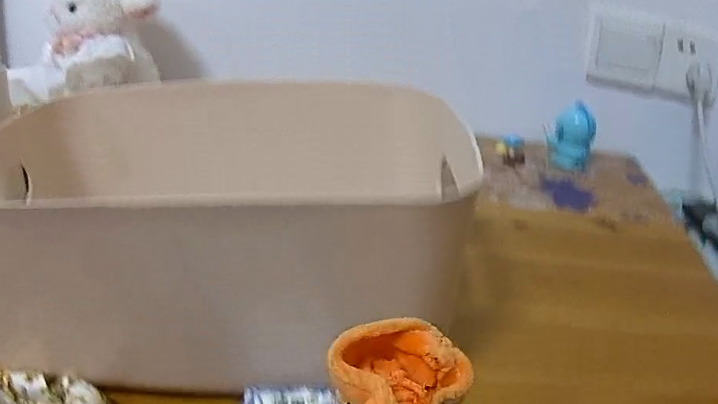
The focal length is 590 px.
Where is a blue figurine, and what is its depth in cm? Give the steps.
Position in the image: (575, 124)
Edges: (570, 106), (570, 170)
Size in pixels = 170 − 106 = 64 px
True size ≈ 7.0 cm
Depth = focal length × true size ÷ size in pixels = 590 × 7.0 ÷ 64 = 64.5 cm
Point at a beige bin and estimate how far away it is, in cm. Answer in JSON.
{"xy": [196, 238], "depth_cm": 22.7}
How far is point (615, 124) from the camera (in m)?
0.67
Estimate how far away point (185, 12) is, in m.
0.63
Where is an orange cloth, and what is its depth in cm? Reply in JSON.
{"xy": [397, 369], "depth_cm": 14.8}
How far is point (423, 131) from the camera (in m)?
0.39
